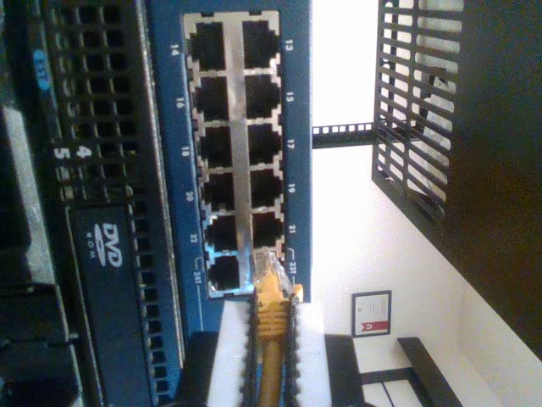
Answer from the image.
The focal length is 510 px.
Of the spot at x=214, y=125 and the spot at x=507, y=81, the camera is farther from the spot at x=507, y=81.
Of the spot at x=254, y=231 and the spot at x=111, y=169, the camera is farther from the spot at x=254, y=231.
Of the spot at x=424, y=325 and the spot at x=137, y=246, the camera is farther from the spot at x=424, y=325.
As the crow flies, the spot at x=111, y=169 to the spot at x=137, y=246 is 2.4 cm.
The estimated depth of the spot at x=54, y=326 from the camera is 15.4 cm.
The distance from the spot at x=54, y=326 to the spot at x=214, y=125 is 7.6 cm.
